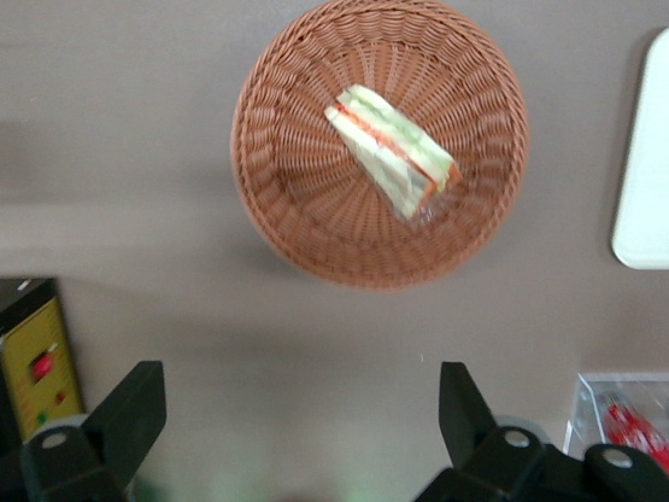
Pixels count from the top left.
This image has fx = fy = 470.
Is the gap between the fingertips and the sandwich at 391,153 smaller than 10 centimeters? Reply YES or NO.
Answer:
NO
